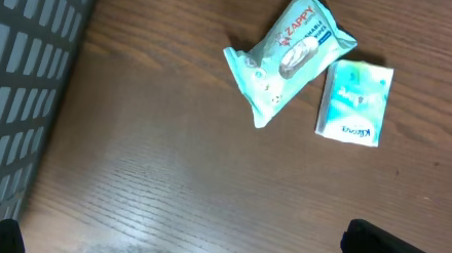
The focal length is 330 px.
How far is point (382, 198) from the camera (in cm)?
33.3
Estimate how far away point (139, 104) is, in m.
0.348
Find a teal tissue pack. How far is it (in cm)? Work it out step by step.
Position in the image: (358, 83)
Edges: (345, 142), (362, 63)
Apparent span = √((362 − 345)² + (142 − 63)²) = 81 px
Actual span ≈ 7.4 cm
Depth = focal length × actual span / apparent span = 330 × 7.4 / 81 = 30.1 cm
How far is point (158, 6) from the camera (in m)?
0.343
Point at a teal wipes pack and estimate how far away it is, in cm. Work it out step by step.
Position in the image: (305, 42)
Edges: (240, 90), (334, 19)
Apparent span = √((334 − 240)² + (90 − 19)²) = 118 px
Actual span ≈ 10.4 cm
Depth = focal length × actual span / apparent span = 330 × 10.4 / 118 = 29.1 cm
